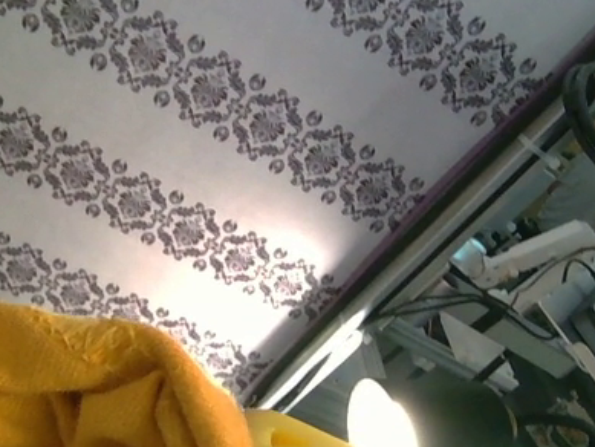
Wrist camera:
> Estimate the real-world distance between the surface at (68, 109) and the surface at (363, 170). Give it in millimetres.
About 268 millimetres.
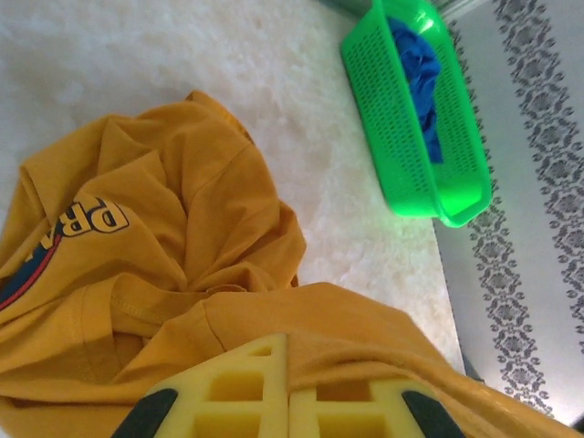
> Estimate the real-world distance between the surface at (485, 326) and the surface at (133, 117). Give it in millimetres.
About 718 millimetres.
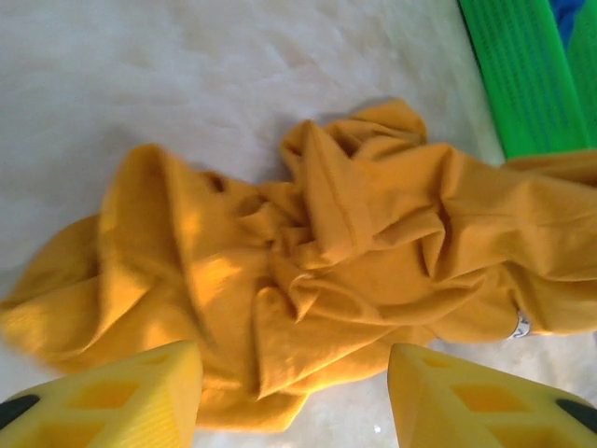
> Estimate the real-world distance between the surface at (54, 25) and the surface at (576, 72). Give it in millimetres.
About 705 millimetres.
